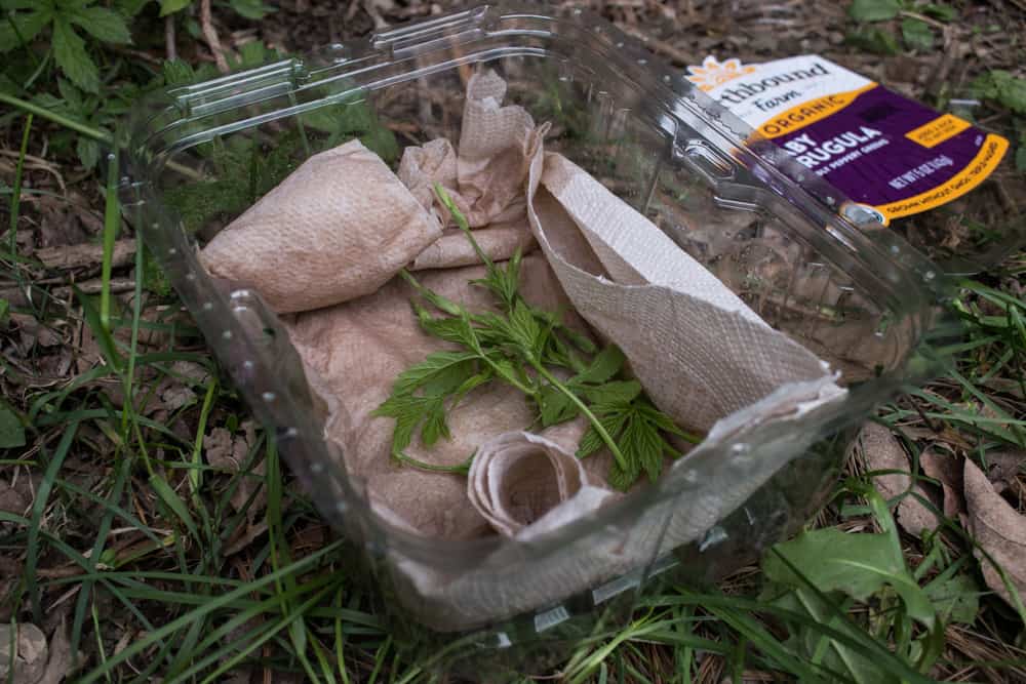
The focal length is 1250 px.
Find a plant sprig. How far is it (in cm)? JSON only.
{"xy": [525, 369], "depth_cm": 39.5}
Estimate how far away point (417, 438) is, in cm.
37.6
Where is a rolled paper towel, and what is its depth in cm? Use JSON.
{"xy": [323, 234], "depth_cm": 38.1}
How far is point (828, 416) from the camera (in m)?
0.320
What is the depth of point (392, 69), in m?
0.415
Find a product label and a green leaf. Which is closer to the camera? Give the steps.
Product label: at (857, 131), depth ≈ 47.6 cm
Green leaf: at (846, 567), depth ≈ 35.8 cm
Compare the depths: 35.8 < 47.6
Closer to the camera: green leaf
